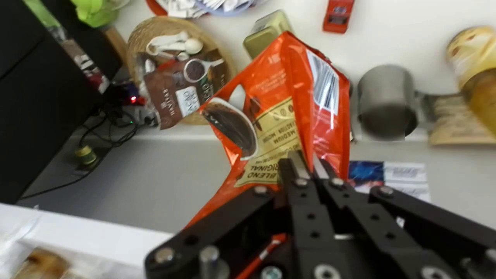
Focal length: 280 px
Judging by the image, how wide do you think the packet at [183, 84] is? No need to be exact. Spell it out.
Twelve centimetres.
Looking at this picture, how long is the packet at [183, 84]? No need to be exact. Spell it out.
Seventeen centimetres.
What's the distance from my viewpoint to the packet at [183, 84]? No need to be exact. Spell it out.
Sixty-one centimetres.
